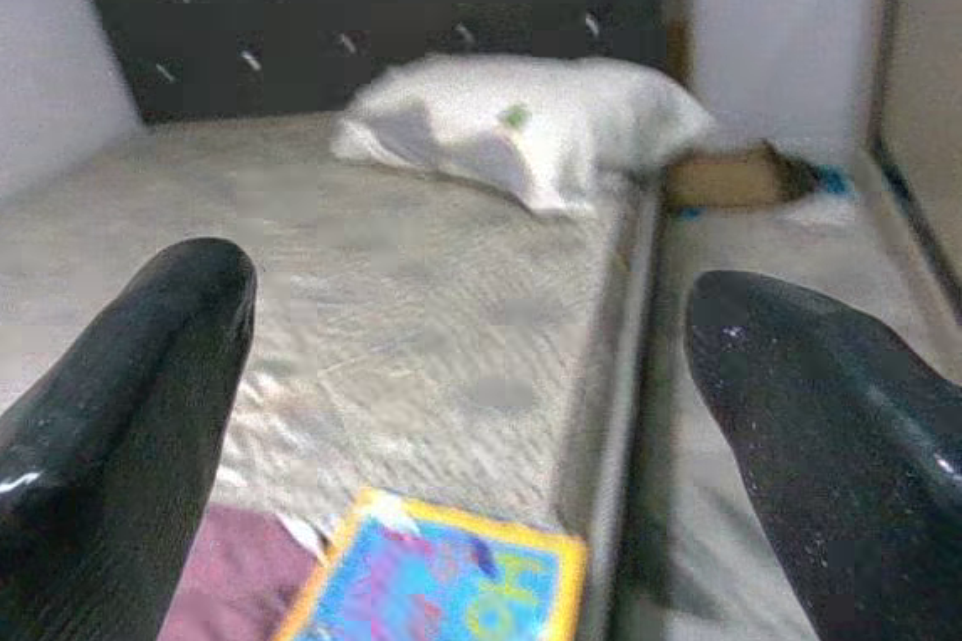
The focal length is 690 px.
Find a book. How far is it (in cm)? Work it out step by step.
Position in the image: (435, 591)
Opposite edges: (318, 568), (583, 568)
Size in the image = 583 - 318 = 265 px
Physical size ≈ 19.2 cm
Depth = focal length · physical size / size in the image = 690 · 19.2 / 265 = 50.0 cm
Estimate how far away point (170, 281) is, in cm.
8.3
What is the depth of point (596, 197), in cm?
97.4
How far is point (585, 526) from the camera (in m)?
0.58
